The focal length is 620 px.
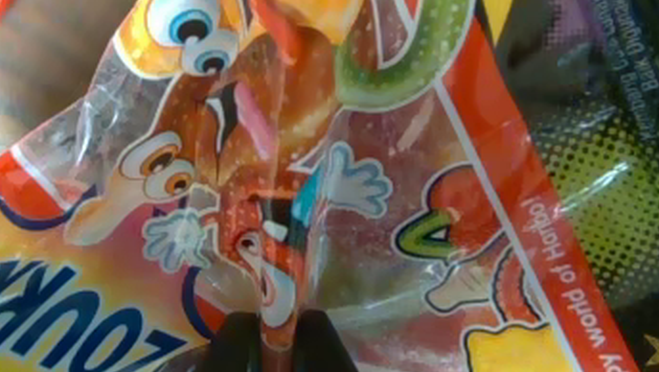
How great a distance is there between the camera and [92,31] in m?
0.158

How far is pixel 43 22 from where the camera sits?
0.152m

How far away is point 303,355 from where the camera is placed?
0.080 metres

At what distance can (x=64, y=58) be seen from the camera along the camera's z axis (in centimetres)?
15.7

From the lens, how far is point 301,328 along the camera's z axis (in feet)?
0.287

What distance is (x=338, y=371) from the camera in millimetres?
76

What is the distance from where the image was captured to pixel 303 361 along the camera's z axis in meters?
0.078
